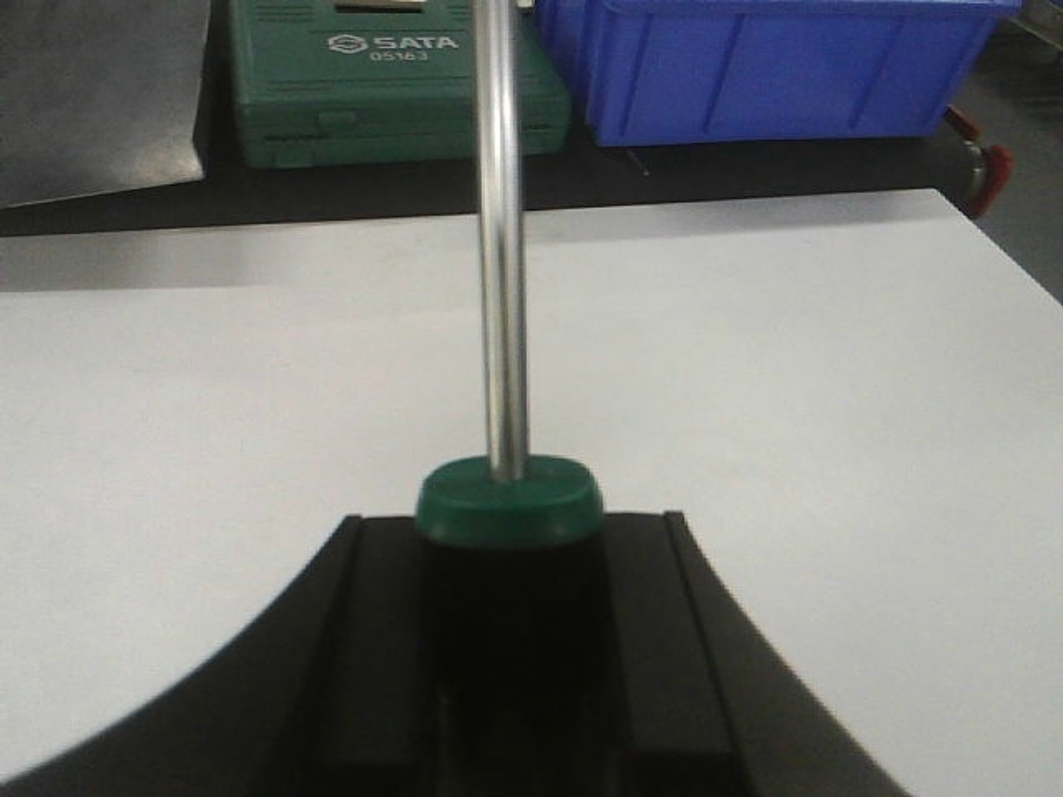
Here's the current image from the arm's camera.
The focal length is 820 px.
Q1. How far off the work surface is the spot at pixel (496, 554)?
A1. 16.0 inches

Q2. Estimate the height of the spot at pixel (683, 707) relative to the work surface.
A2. 16.7 inches

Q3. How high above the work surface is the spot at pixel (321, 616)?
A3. 16.4 inches

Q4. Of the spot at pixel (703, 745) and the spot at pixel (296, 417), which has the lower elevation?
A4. the spot at pixel (296, 417)

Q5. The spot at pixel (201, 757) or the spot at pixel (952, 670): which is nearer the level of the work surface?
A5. the spot at pixel (952, 670)

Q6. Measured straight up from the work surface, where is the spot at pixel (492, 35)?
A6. 17.8 inches

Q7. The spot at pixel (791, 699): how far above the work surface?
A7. 16.7 inches

